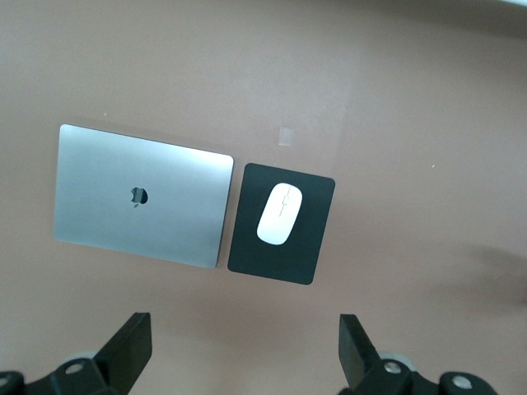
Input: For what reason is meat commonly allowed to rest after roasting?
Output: Resting allows the juices to redistribute, so that the meat remains moist when it is carved.
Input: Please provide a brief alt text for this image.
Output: Closed laptop and mouse on pad
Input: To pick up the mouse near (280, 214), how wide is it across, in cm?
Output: 5.8 cm.
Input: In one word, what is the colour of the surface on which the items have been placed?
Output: Beige
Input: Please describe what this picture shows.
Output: The picture shows a closed silver laptop beside a white computer mouse resting on a dark mouse pad, with parts of a black gripper visible along the bottom edge.
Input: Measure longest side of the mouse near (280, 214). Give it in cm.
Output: 11.0 cm.
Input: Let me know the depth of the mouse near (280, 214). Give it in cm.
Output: 55.6 cm.
